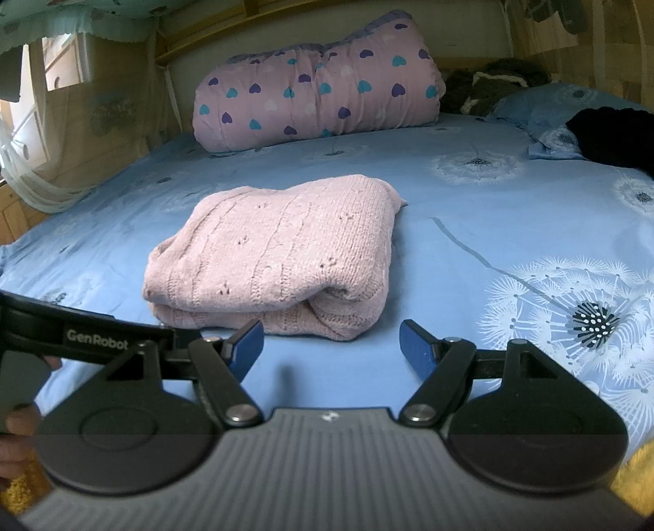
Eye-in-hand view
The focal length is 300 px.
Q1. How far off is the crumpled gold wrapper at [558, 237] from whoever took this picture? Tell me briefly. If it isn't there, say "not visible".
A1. not visible

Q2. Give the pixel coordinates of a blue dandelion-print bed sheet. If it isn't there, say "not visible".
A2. [469, 228]

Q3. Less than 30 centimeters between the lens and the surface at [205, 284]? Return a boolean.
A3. true

